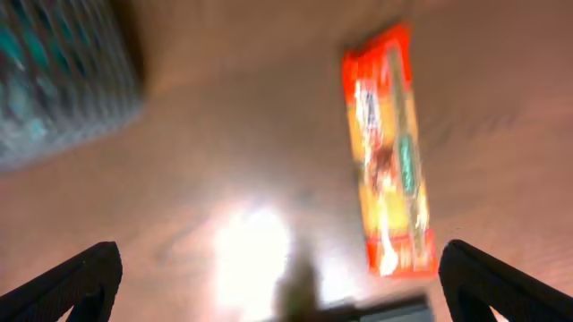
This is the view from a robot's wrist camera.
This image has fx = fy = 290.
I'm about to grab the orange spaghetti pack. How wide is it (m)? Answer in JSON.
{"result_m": 0.080}
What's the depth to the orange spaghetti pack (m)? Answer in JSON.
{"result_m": 0.348}
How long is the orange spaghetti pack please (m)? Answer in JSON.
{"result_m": 0.313}
